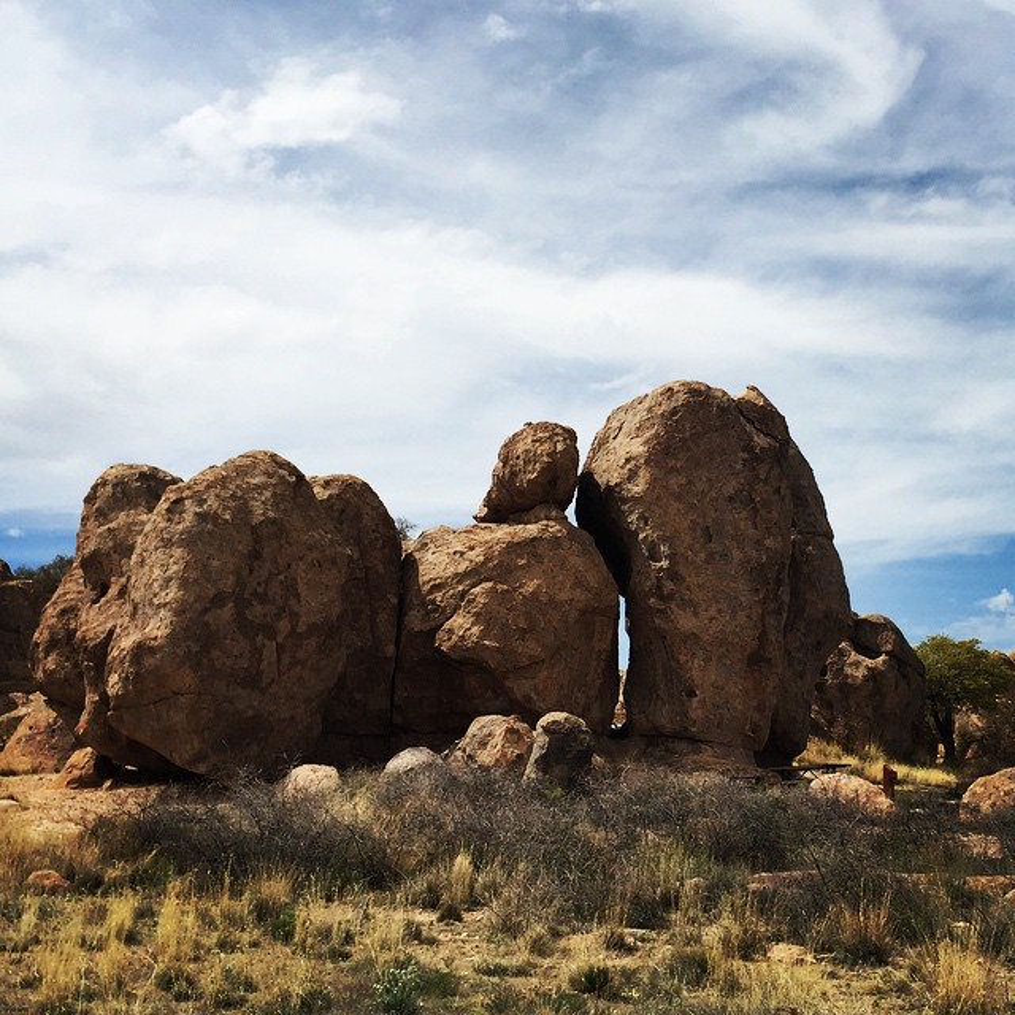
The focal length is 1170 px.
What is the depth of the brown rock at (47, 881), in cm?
1030.5
